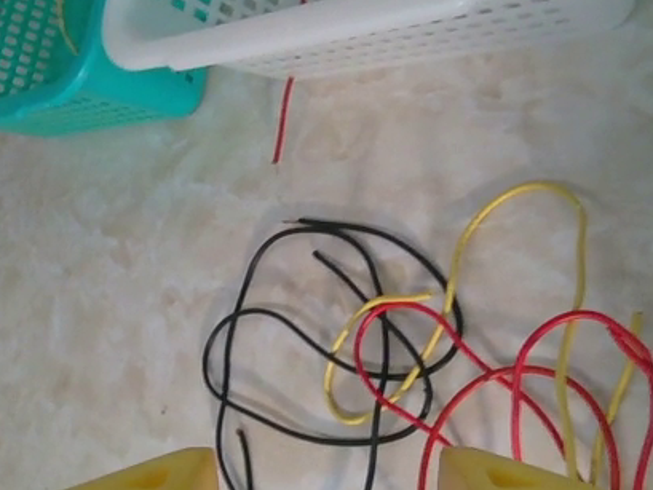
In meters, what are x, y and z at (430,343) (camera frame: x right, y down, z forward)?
(0.045, 0.043, 0.276)

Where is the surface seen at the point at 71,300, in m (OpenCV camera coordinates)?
(-0.187, 0.041, 0.457)

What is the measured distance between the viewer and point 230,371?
0.350 meters

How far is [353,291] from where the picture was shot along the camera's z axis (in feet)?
1.012

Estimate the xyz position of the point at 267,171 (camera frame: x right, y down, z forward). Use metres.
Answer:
(-0.035, -0.043, 0.371)

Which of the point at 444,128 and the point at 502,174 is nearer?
the point at 502,174

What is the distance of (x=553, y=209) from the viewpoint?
0.874ft

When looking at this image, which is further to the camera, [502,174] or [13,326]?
[13,326]

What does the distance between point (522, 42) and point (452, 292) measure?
0.116 meters

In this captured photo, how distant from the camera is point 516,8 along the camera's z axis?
0.230m

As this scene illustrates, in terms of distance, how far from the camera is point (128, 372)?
1.315 ft

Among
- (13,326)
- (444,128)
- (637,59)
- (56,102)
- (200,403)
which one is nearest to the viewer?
(637,59)

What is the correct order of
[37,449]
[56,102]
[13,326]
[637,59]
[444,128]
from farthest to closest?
[13,326]
[37,449]
[56,102]
[444,128]
[637,59]

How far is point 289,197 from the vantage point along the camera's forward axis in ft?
1.167

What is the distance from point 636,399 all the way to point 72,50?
48.8 cm

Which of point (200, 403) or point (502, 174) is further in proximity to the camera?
point (200, 403)

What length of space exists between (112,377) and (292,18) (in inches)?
10.91

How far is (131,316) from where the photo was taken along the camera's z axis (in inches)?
16.24

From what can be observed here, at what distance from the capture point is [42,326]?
18.56 inches

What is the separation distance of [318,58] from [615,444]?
0.213m

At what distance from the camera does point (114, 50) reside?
0.989ft

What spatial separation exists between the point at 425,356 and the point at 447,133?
109mm

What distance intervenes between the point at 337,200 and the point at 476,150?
0.079 m
